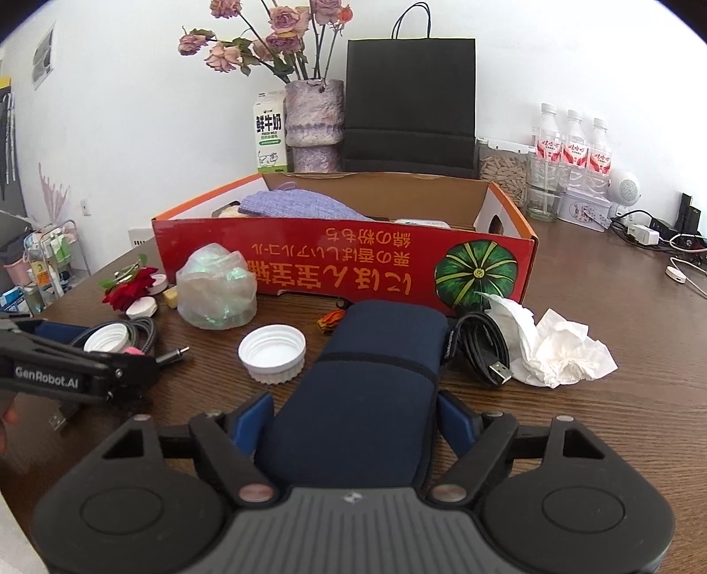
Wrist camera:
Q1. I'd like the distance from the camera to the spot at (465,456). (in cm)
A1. The camera is 7.0cm from the spot at (465,456).

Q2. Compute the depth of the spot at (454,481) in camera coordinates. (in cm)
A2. Roughly 6.0cm from the viewpoint.

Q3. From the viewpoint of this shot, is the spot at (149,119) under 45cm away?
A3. Nope.

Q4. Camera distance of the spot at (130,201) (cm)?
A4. The camera is 100.8cm from the spot at (130,201).

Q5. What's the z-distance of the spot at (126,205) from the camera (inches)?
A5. I'd say 40.3in.

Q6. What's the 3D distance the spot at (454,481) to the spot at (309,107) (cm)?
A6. Approximately 68.7cm.

